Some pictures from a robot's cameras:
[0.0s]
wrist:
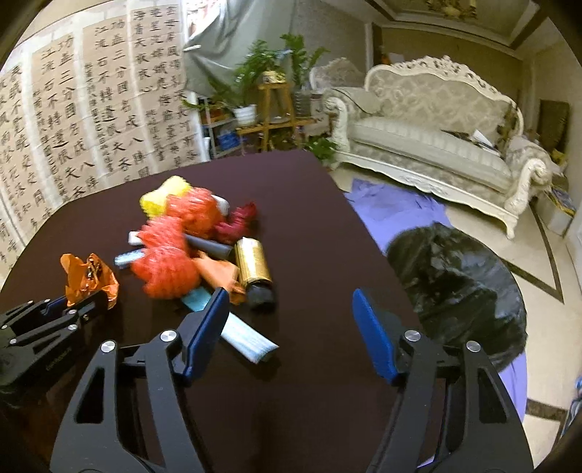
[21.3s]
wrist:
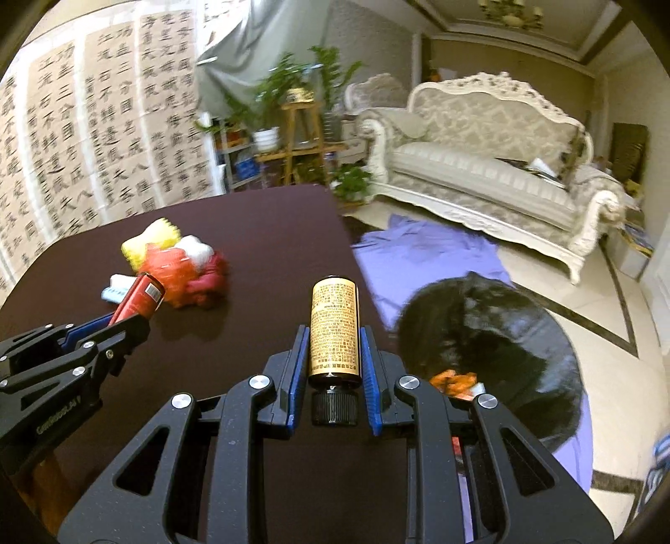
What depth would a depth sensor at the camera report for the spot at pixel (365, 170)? 1623 mm
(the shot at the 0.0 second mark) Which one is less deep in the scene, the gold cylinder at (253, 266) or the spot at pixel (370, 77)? the gold cylinder at (253, 266)
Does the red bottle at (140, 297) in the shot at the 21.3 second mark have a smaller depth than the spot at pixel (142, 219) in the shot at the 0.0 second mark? yes
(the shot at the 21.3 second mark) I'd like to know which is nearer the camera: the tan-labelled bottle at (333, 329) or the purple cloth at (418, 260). the tan-labelled bottle
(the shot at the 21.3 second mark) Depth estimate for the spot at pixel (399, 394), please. 73 mm
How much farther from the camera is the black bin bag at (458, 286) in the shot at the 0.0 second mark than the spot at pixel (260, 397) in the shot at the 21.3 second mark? 239 mm
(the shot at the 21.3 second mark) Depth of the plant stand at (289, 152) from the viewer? 1306 mm
